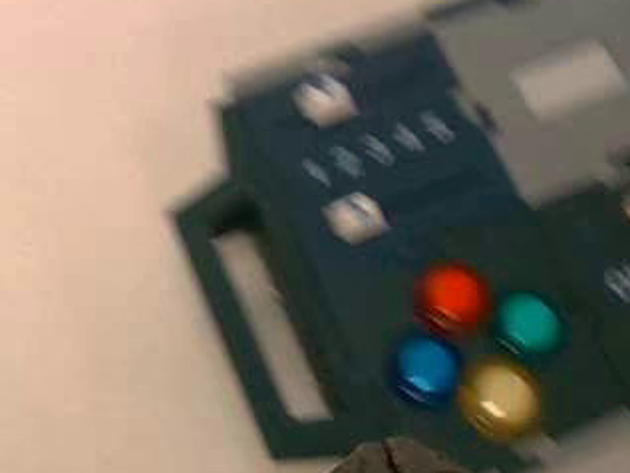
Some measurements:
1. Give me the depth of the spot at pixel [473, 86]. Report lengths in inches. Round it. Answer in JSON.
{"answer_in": 16}
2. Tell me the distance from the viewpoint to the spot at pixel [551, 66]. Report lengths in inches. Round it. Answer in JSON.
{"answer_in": 16}
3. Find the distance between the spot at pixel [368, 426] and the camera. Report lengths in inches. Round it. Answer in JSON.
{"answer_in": 14}
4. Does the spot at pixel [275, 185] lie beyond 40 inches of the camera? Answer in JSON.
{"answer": false}
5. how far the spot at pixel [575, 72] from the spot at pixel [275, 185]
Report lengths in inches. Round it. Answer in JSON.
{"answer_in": 6}
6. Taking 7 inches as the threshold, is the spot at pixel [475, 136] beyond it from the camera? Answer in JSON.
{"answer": true}
